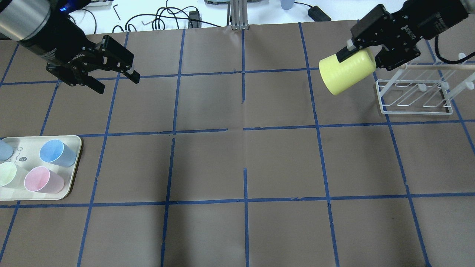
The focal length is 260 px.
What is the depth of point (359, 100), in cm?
90.4
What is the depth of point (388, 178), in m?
0.79
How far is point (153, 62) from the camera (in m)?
1.03
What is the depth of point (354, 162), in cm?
81.5
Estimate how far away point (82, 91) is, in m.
0.99
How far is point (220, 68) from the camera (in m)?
0.99
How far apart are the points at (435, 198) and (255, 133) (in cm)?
56.5
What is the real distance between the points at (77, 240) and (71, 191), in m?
0.15
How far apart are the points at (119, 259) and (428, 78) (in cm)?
114.4
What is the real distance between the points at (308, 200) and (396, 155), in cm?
32.4
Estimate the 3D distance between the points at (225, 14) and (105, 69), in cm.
90.3
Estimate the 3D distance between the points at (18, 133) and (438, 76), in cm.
148.7
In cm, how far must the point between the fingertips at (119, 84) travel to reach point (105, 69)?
7.1
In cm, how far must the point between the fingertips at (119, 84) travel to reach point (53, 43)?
15.0
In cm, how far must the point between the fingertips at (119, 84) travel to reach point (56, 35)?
15.3
